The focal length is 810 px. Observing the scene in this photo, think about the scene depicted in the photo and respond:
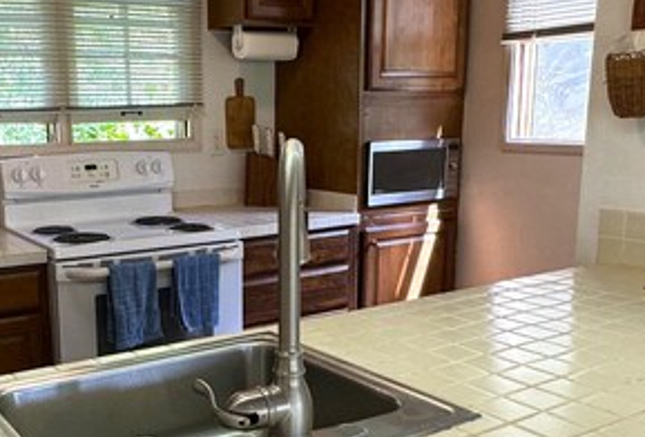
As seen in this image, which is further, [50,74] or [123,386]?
[50,74]

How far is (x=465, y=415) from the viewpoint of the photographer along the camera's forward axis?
1179 mm

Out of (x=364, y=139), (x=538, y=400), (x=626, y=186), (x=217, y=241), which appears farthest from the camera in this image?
(x=364, y=139)

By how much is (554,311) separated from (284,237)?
36.3 inches

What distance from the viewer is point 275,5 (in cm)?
371

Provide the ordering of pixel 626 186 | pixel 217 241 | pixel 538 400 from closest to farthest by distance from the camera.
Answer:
pixel 538 400, pixel 626 186, pixel 217 241

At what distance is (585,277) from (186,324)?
140cm

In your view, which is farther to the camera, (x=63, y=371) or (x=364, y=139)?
(x=364, y=139)

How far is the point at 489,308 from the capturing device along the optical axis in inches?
73.3

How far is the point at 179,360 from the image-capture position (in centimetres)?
146

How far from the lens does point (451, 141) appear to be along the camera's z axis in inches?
161

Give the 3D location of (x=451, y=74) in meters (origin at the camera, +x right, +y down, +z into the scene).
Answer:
(0.59, -0.66, 4.02)

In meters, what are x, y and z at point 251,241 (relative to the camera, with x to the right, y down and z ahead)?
(-0.29, 0.10, 3.26)

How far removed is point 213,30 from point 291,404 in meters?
3.06

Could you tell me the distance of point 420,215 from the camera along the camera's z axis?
3.97 meters

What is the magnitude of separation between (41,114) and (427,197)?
182 centimetres

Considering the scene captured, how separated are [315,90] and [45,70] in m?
1.22

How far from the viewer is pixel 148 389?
1422 millimetres

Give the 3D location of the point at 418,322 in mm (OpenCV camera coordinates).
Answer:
(197, 221, 1731)

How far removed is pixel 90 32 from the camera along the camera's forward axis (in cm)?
357

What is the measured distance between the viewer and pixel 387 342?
1581mm

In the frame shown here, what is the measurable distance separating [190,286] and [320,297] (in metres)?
0.76
